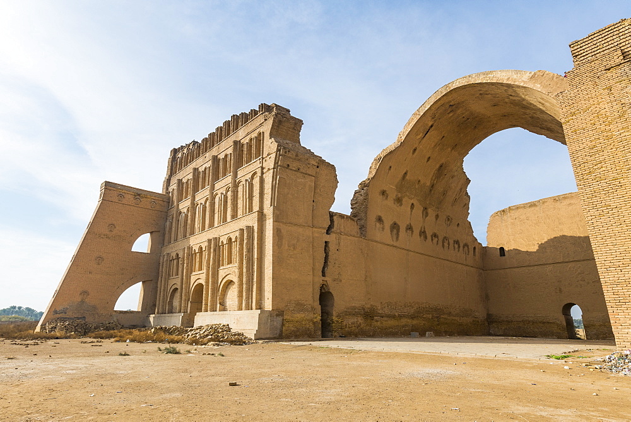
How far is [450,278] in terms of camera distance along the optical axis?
25.1 meters

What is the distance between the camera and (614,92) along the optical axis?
955 cm

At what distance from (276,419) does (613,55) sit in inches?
443

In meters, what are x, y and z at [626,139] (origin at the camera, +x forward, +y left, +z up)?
(9.16, -7.19, 1.64)

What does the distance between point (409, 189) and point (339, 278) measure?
287 inches

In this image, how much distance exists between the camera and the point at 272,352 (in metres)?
11.2

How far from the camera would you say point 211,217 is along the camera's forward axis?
73.8ft

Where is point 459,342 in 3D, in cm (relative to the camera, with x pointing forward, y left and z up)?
(1452, -527, -481)

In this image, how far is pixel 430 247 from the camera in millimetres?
24188

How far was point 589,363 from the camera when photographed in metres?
7.46

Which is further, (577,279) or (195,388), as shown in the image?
(577,279)

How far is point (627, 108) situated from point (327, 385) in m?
9.38

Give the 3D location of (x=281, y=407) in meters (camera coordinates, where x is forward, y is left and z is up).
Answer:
(4.11, 0.36, -2.03)

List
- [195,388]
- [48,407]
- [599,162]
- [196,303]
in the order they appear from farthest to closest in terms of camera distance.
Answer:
[196,303] > [599,162] > [195,388] > [48,407]

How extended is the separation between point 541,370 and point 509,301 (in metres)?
21.9

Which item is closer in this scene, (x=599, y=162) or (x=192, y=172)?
(x=599, y=162)

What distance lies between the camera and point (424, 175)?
22.9 meters

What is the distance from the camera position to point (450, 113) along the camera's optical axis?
1912 centimetres

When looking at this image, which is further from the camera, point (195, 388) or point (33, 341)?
point (33, 341)

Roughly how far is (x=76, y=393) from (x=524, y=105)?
16593 mm

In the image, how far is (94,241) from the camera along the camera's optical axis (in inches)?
985

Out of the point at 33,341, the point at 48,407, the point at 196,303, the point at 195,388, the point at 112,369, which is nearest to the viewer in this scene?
the point at 48,407

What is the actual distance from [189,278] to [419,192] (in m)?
14.3
